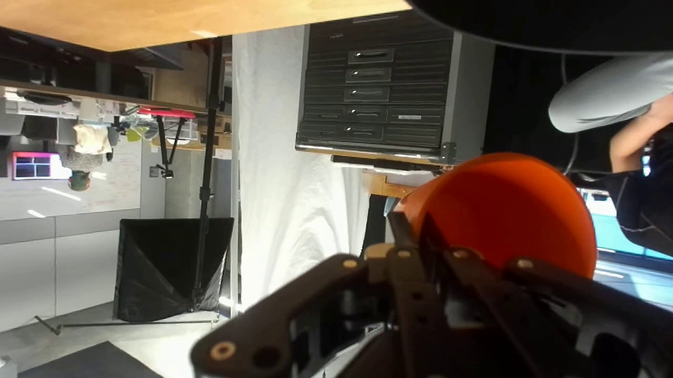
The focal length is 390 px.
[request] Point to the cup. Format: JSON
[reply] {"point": [508, 205]}
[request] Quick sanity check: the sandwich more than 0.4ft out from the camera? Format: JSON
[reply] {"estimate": null}
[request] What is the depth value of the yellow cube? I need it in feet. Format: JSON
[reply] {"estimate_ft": null}
